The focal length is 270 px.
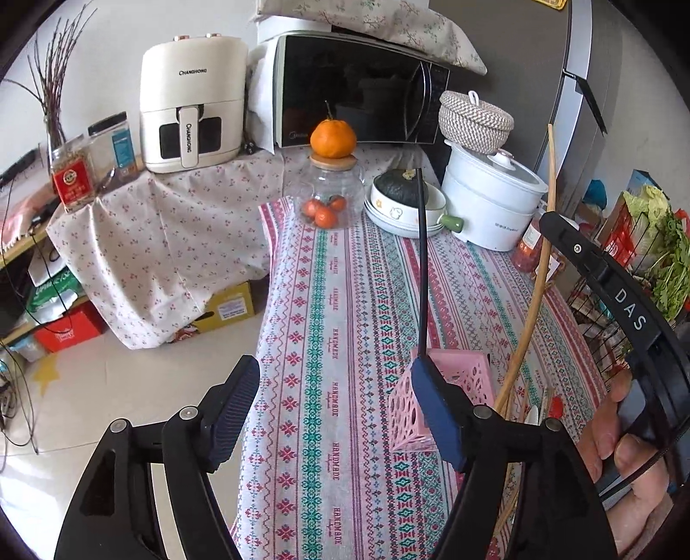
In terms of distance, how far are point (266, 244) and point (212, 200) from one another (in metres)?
0.19

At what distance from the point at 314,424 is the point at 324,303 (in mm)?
167

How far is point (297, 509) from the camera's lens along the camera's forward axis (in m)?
0.19

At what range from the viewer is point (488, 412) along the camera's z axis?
0.07 m

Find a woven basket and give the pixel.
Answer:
(474, 120)

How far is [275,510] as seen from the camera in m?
0.18

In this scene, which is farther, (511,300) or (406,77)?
(406,77)

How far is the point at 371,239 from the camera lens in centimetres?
48.4

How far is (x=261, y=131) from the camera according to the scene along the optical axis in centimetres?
49.2

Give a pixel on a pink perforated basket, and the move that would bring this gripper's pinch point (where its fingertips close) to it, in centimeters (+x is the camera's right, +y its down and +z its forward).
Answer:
(410, 421), offset (6.0, 7.1, 5.9)

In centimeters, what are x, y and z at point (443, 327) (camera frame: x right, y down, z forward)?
(15.4, 5.3, 36.0)

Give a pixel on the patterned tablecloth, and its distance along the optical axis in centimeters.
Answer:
[345,328], 34.1 centimeters

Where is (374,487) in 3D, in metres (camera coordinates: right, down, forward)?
(0.038, 0.196, 0.209)

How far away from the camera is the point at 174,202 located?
1.515ft

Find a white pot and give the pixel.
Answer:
[492,203]

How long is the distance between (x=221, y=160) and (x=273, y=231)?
0.675ft

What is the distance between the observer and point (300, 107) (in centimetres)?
42.4

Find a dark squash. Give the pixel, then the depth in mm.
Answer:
[398, 188], 446 mm

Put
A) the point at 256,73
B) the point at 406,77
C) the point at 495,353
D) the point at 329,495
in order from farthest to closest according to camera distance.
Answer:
the point at 406,77
the point at 256,73
the point at 495,353
the point at 329,495

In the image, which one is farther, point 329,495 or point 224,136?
point 224,136

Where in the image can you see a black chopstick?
[423, 258]

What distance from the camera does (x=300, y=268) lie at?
40.8 centimetres

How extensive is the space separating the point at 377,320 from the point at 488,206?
322 millimetres
